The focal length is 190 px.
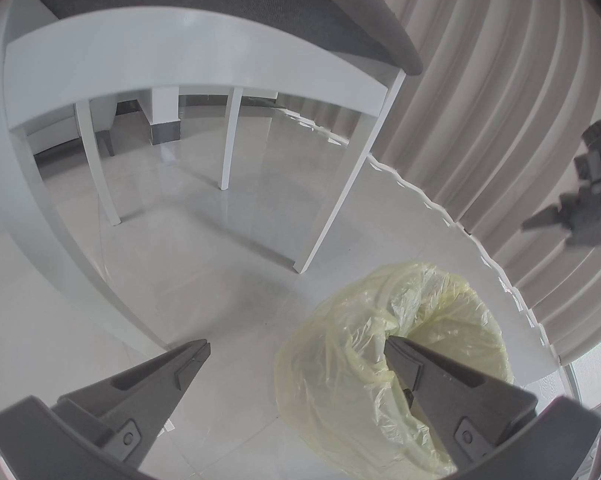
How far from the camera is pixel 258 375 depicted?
282 millimetres

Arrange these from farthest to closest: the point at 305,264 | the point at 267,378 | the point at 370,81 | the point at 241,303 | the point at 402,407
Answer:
the point at 305,264 → the point at 241,303 → the point at 267,378 → the point at 370,81 → the point at 402,407

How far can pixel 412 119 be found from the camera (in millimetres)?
1026

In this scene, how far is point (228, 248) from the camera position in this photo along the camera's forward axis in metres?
0.45

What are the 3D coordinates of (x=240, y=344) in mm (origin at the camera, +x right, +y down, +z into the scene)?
(-107, 187, 309)

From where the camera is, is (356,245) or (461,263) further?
(461,263)

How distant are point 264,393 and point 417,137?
4.811 feet

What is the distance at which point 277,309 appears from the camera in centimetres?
38.1

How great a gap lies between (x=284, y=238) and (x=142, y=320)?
382mm

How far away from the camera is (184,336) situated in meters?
0.28

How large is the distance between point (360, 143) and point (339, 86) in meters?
0.12

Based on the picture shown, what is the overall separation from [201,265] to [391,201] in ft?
2.94

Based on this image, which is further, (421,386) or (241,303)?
(241,303)

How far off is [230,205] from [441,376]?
1.909ft

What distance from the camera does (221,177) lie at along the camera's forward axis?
22.18 inches

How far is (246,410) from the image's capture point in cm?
23.5

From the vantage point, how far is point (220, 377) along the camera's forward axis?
0.26 meters

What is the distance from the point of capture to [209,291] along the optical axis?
1.173 feet

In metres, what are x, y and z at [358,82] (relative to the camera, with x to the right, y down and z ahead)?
(0.056, -0.150, 0.150)

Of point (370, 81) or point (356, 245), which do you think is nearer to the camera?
point (370, 81)

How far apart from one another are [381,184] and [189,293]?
3.503 ft

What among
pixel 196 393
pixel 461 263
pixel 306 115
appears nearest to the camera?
pixel 196 393

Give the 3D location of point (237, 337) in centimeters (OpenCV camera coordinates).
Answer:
(-11.3, 17.7, 31.7)
